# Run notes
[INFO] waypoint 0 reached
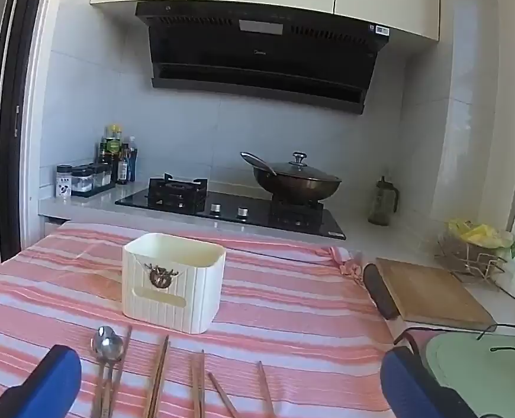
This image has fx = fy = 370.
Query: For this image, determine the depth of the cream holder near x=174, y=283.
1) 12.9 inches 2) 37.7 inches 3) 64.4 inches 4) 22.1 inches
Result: 4
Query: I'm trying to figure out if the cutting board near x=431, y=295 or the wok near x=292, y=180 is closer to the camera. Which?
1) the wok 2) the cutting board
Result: 2
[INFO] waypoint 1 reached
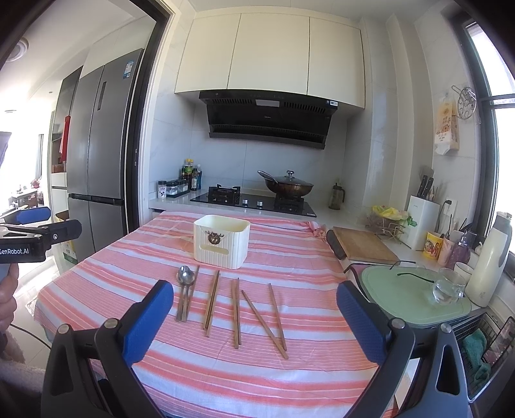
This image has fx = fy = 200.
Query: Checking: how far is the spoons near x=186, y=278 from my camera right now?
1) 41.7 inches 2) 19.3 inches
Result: 2
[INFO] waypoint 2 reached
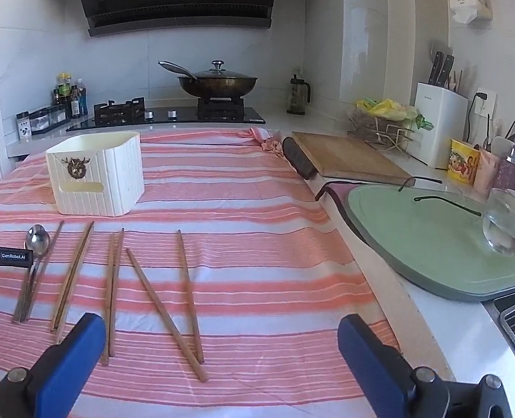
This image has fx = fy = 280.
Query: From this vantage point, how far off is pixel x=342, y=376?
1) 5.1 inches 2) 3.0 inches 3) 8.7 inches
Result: 3
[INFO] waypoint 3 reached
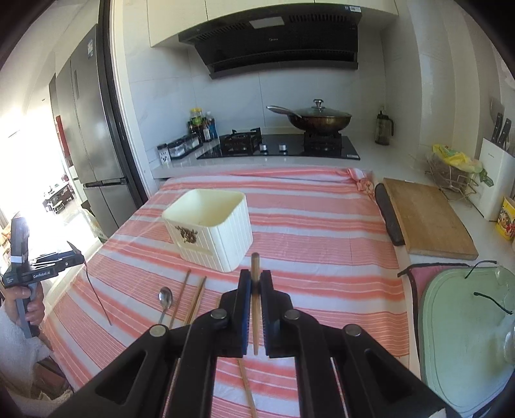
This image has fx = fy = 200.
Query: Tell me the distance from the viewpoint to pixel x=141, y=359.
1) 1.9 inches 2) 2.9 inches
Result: 1
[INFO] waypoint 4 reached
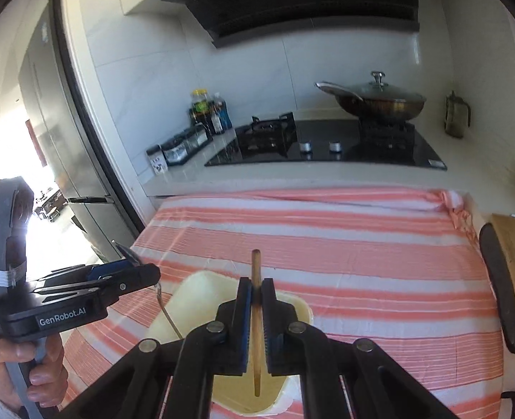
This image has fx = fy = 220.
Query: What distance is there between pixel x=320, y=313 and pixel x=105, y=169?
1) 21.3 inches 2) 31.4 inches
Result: 2
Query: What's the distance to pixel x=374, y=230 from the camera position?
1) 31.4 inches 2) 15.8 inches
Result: 2
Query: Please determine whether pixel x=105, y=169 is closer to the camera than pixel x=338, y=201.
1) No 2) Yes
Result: 1
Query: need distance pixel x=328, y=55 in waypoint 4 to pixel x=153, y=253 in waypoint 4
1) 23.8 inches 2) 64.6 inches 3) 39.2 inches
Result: 3
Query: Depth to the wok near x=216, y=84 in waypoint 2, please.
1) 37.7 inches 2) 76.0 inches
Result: 1
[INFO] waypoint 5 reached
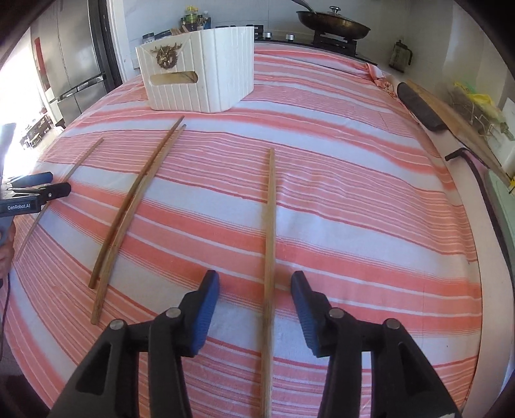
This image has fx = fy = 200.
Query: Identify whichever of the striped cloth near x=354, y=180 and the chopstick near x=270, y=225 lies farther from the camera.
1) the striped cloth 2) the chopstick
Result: 1
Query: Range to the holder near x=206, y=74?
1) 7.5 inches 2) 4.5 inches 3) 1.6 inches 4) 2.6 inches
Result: 1
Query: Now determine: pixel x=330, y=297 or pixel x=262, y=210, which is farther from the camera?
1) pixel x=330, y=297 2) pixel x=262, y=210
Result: 2
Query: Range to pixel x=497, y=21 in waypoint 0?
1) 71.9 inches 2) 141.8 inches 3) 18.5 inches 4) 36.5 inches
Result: 4
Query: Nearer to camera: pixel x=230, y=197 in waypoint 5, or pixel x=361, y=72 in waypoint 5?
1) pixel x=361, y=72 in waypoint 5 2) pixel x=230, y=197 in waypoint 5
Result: 2
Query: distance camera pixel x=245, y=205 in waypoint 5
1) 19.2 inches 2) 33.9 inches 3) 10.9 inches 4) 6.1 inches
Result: 4
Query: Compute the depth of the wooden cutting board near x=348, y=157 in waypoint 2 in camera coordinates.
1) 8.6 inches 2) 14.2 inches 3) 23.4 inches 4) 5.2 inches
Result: 3
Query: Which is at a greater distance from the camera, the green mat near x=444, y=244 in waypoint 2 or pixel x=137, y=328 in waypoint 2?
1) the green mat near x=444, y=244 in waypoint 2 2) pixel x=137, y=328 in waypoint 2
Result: 1
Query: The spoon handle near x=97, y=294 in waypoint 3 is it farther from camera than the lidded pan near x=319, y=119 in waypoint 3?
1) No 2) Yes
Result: 1
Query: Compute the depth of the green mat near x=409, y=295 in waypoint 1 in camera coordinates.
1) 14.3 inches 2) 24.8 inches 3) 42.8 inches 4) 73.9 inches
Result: 1
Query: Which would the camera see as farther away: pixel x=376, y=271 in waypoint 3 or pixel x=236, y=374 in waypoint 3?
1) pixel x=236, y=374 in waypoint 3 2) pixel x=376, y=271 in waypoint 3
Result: 2
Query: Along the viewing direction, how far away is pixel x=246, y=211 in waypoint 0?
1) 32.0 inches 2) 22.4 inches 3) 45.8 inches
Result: 3
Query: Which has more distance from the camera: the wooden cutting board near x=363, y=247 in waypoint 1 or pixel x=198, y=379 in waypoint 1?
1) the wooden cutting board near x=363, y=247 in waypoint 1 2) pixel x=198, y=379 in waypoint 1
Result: 1
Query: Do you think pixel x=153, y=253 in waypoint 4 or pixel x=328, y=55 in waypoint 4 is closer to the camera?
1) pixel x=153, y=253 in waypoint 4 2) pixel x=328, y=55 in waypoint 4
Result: 1
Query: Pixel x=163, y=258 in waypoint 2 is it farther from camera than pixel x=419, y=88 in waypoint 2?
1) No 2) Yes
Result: 1
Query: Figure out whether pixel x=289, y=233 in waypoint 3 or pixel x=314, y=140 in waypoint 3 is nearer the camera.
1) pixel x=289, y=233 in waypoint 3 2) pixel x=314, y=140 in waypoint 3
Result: 1
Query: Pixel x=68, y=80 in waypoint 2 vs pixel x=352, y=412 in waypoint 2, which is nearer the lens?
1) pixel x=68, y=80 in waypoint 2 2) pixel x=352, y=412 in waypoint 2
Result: 2
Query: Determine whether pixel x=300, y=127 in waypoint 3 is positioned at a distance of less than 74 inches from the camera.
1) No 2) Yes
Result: 2
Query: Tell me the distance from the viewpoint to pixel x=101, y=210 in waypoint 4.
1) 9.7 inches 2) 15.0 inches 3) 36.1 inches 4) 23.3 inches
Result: 3
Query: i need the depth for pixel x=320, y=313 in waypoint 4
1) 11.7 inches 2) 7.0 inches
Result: 1
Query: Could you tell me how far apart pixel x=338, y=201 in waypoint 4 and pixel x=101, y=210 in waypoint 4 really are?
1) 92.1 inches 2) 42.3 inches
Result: 2
